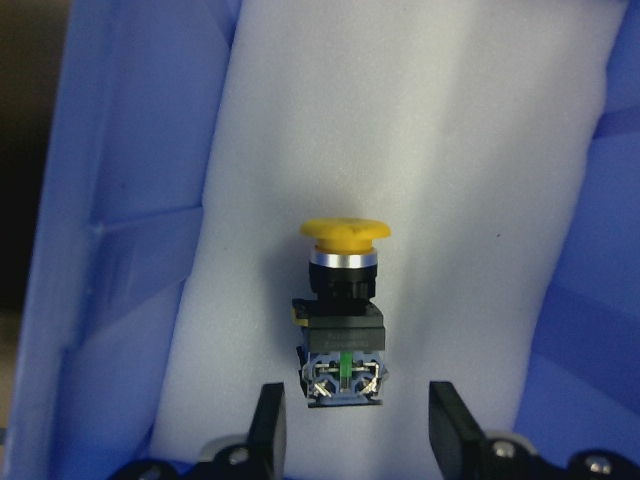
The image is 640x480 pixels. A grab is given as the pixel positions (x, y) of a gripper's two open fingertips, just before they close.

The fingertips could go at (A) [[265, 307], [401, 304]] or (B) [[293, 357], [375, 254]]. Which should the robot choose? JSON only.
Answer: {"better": "A", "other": "too_narrow"}

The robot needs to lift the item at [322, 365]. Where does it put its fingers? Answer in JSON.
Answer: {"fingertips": [[267, 306], [399, 305]]}

